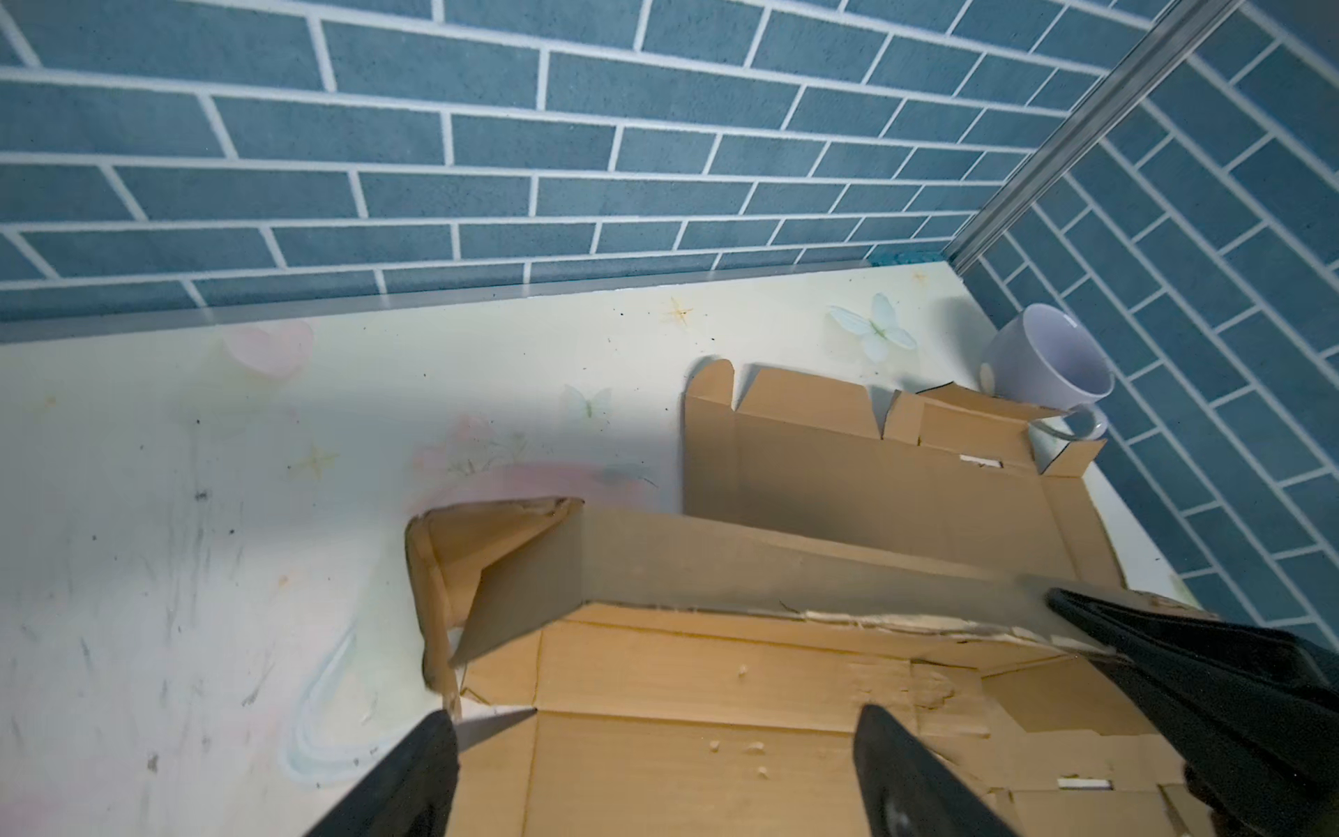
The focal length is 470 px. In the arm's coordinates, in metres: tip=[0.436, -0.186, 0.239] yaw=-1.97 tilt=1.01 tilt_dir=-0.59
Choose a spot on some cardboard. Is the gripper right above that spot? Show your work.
Cardboard: pixel (792, 463)
Spot straight below the gripper: (536, 740)
Gap right in the image ≈ 0.208 m
Gap up in the image ≈ 0.203 m
Image right, in the arm's axes = (cos(yaw), sin(yaw)) = (cos(-1.97), sin(-1.97)) = (-0.389, -0.921)
Image up, in the arm's axes = (-sin(yaw), cos(yaw)) = (0.921, -0.389)
Move = gap right × image right + gap up × image up = 0.208 × (-0.389, -0.921) + 0.203 × (0.921, -0.389) = (0.106, -0.271) m
Target = tip + move = (0.436, -0.186) + (0.106, -0.271) = (0.542, -0.457) m
Distance to move = √(0.106² + (-0.271)²) = 0.291 m
Lined up (within 0.02 m)? 0.291 ≥ 0.02, so no
